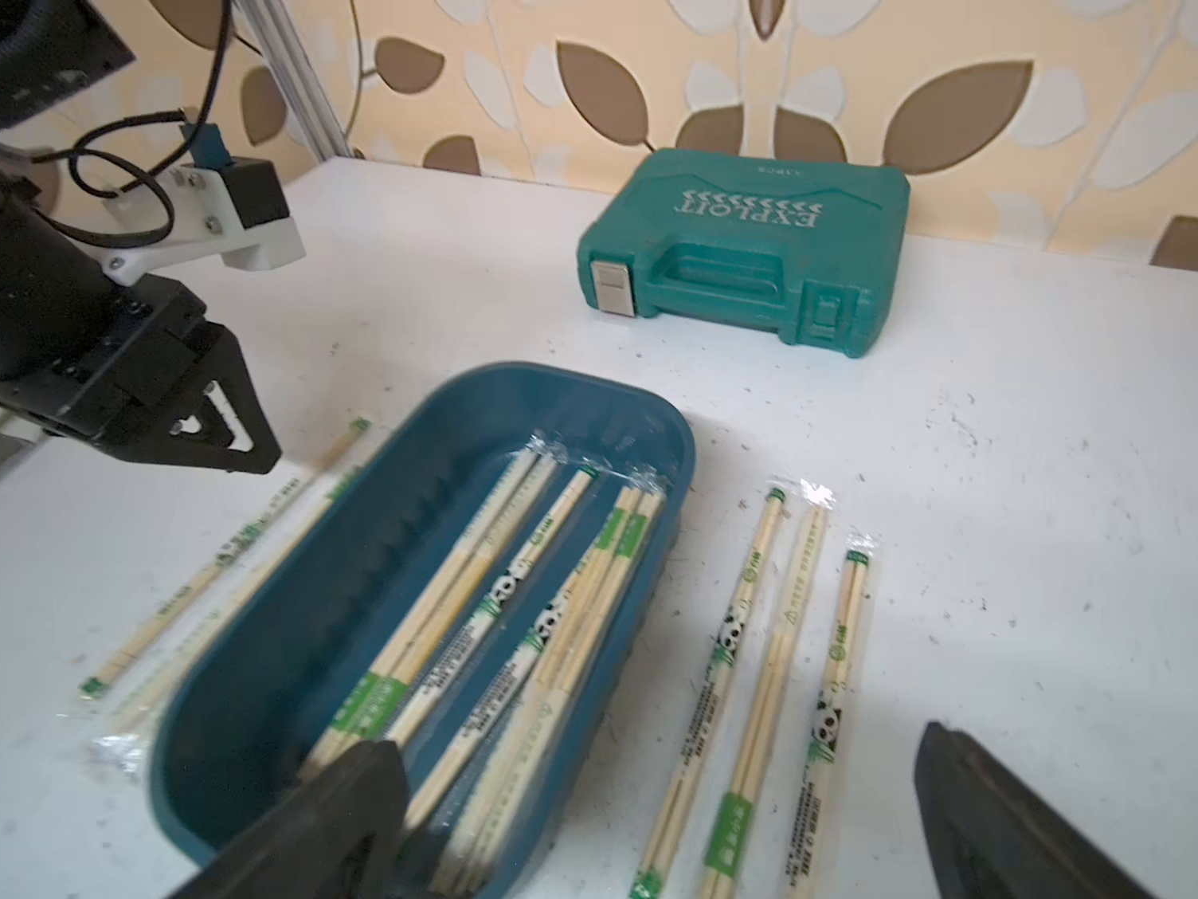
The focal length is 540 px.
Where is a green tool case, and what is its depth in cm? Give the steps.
Location: (757, 244)
Edges: (604, 212), (896, 267)
Apparent size = √((896 − 604)² + (267 − 212)²) = 297 px
Physical size ≈ 23.7 cm
Distance from the camera = focal length × physical size ÷ apparent size = 540 × 23.7 ÷ 297 = 43.1 cm
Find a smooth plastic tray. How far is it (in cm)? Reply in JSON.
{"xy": [248, 715], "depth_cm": 24.5}
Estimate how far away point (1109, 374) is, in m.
0.377
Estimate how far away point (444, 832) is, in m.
0.232
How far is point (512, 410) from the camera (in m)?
0.345
